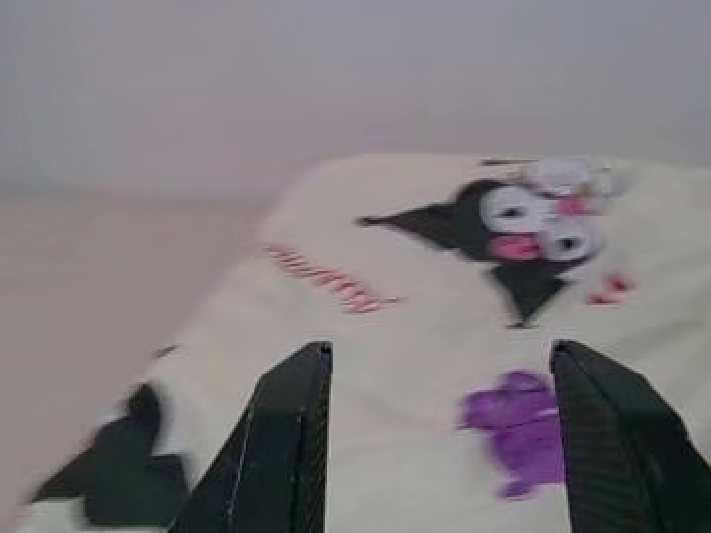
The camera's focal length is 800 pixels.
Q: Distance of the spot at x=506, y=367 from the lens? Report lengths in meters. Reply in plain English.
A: The camera sees the spot at x=506, y=367 at a depth of 0.532 m.
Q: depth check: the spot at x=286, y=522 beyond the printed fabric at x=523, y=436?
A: no
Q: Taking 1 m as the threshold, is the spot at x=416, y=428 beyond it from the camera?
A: no
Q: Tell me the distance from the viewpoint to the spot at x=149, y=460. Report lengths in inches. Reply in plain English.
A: The distance between the lens and the spot at x=149, y=460 is 18.0 in.
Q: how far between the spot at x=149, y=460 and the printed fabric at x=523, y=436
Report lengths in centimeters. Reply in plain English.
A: The straight-line distance between the spot at x=149, y=460 and the printed fabric at x=523, y=436 is 21.5 cm.
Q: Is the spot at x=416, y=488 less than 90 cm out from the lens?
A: yes
